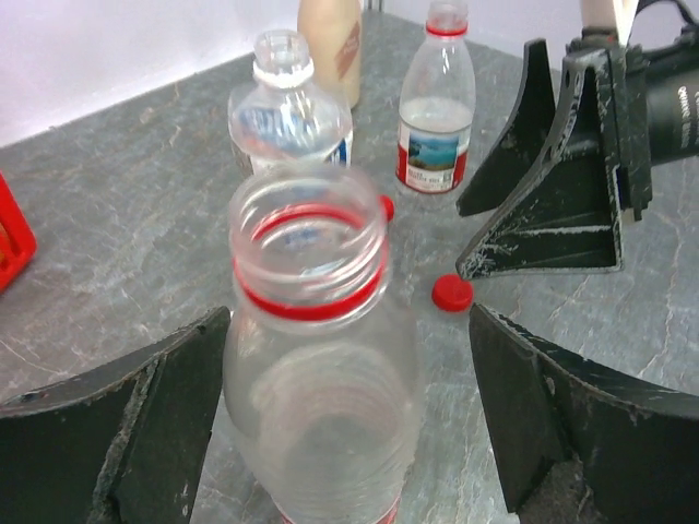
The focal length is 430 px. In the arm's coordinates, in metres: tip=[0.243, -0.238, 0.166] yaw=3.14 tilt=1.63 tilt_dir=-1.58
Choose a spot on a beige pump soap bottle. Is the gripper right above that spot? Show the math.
Beige pump soap bottle: pixel (329, 22)
Spot straight below the gripper: (353, 468)
Offset right in the picture: about -0.024 m
Offset up in the picture: about 0.400 m
Picture right, in the arm's axes = (cos(yaw), sin(yaw)) = (cos(3.14), sin(3.14)) = (-1.000, 0.002)
Picture up, in the arm's axes = (-sin(yaw), cos(yaw)) = (-0.002, -1.000)
Move = offset right * picture right + offset up * picture up = -0.024 * (-1.000, 0.002) + 0.400 * (-0.002, -1.000) = (0.023, -0.400) m
Target = tip + move = (0.243, -0.238) + (0.023, -0.400) = (0.266, -0.638) m
Distance to move = sqrt(0.023^2 + (-0.400)^2) = 0.401 m
Lined up (within 0.02 m)? 0.401 >= 0.02, so no
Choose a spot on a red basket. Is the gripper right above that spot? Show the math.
Red basket: pixel (18, 242)
Spot straight below the gripper: (353, 468)
Offset right in the picture: about -0.267 m
Offset up in the picture: about 0.159 m
Picture right, in the arm's axes = (cos(yaw), sin(yaw)) = (cos(3.14), sin(3.14)) = (-1.000, 0.002)
Picture up, in the arm's axes = (-sin(yaw), cos(yaw)) = (-0.002, -1.000)
Move = offset right * picture right + offset up * picture up = -0.267 * (-1.000, 0.002) + 0.159 * (-0.002, -1.000) = (0.267, -0.160) m
Target = tip + move = (0.243, -0.238) + (0.267, -0.160) = (0.510, -0.398) m
Distance to move = sqrt(0.267^2 + (-0.160)^2) = 0.311 m
Lined up (within 0.02 m)? 0.311 >= 0.02, so no
